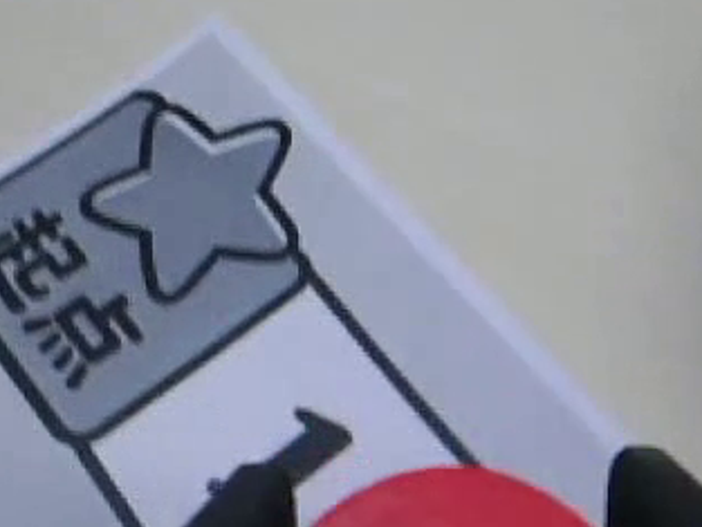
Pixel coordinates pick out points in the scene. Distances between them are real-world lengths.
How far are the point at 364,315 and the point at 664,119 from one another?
0.064 metres

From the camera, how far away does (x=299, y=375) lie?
181 millimetres

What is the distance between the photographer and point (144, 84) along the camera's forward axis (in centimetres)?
20.9

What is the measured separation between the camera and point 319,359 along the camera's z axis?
7.14 inches

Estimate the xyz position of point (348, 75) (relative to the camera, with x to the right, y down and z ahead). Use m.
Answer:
(0.000, -0.035, 0.206)

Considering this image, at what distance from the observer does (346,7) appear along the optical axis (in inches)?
8.37

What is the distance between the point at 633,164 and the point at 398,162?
0.136 ft

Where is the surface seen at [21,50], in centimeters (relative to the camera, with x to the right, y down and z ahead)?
(-6.2, -4.0, 21.5)

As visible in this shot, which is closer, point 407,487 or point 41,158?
point 407,487

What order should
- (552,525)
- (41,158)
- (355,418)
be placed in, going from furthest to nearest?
(41,158) → (355,418) → (552,525)

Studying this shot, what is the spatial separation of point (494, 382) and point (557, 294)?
19 mm

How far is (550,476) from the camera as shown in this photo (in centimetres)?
16.9

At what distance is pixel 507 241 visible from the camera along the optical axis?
18.7 centimetres

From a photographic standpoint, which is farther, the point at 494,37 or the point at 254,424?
the point at 494,37

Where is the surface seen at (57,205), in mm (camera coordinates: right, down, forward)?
(-52, -10, 199)

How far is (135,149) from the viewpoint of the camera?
203mm

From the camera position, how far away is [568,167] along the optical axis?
0.192 m

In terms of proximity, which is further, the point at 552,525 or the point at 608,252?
the point at 608,252

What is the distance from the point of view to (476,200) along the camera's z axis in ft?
0.628

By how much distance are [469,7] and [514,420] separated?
3.23 inches

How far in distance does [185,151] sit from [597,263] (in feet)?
0.250

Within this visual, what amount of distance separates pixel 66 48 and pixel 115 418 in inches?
2.98

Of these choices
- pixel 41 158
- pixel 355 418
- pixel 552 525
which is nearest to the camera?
pixel 552 525
